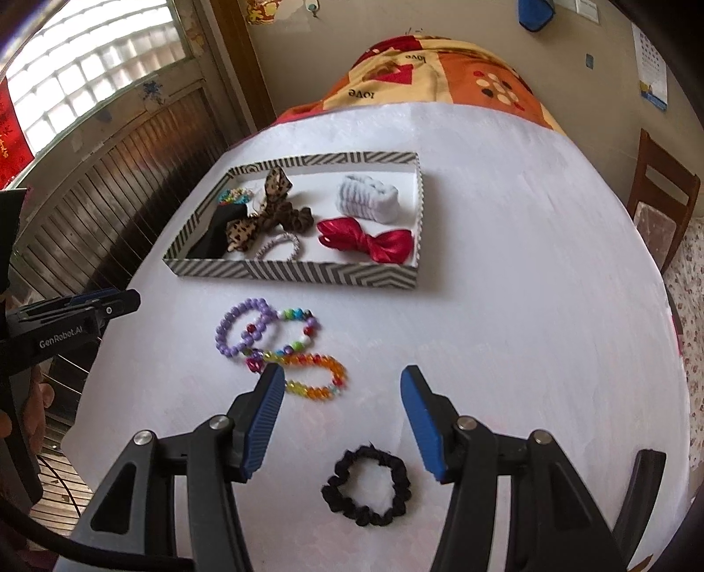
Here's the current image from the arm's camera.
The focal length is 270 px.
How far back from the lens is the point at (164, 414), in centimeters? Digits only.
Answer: 22.4
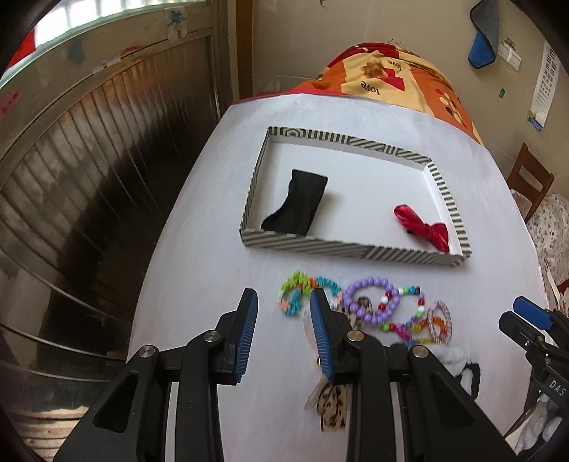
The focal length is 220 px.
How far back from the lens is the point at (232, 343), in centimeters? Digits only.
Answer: 7.4
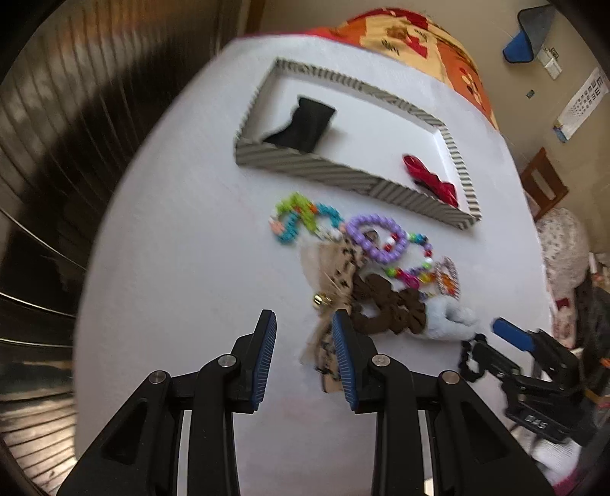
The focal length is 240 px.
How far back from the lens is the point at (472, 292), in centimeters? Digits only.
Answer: 25.7
